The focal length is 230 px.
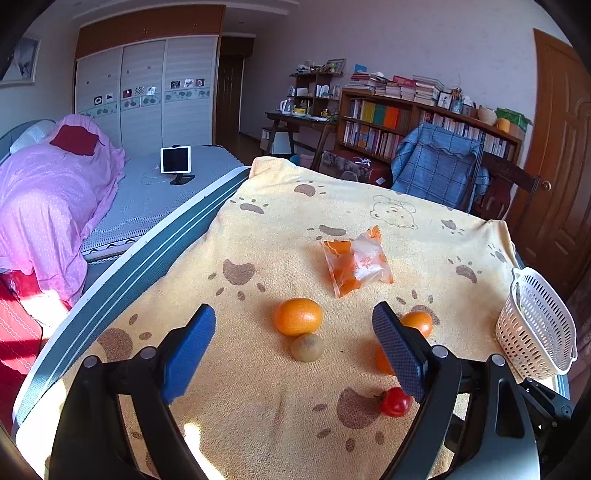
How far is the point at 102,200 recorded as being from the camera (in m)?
0.999

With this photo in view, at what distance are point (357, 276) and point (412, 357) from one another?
18.0 cm

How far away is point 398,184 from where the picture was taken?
139.3 cm

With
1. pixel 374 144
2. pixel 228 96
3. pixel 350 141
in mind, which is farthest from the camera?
pixel 228 96

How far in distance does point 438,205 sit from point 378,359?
438 millimetres

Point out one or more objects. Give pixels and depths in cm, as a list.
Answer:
- orange (298, 316): 19.6 cm
- kiwi (307, 347): 18.1 cm

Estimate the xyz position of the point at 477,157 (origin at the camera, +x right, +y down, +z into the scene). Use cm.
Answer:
(98.0, -45.0, 88.0)

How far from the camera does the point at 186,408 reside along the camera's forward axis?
5.28 inches

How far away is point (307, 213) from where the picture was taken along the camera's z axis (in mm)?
398

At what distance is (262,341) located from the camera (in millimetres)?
202

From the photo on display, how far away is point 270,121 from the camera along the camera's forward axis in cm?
359.2

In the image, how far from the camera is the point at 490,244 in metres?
0.372

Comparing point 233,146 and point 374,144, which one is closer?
point 374,144

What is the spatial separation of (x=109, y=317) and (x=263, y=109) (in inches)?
174.55

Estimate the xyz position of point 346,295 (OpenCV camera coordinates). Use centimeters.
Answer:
(6.0, 6.6, 26.1)

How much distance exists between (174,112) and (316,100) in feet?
7.111

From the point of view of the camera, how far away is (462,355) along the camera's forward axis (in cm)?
19.1

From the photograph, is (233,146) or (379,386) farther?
(233,146)
